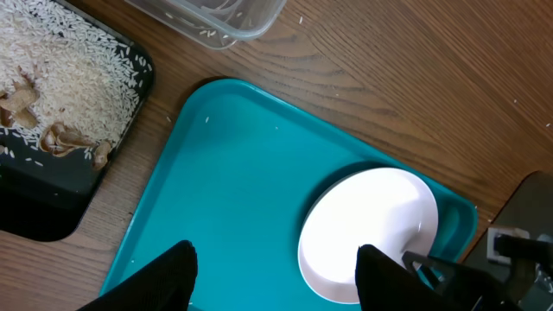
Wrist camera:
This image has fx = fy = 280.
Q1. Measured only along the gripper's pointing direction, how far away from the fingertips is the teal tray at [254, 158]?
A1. 7.5 in from the fingertips.

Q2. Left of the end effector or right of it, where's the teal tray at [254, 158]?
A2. Left, that's it.

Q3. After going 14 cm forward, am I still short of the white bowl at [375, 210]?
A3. Yes

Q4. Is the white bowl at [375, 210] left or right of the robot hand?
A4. Right, as far as I can tell.

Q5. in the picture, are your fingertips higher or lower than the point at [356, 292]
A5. In the picture, the fingertips appear higher than the point at [356, 292].

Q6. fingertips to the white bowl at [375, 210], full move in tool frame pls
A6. You'd move 4.8 in to the right, 5.5 in down and 8.3 in forward.

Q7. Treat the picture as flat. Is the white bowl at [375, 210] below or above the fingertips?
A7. In the picture, the white bowl at [375, 210] is above the fingertips.

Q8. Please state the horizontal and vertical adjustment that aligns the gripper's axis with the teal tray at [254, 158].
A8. The alignment correction needed for the teal tray at [254, 158] in the end effector's frame is 0.9 in to the left and 2.3 in down.

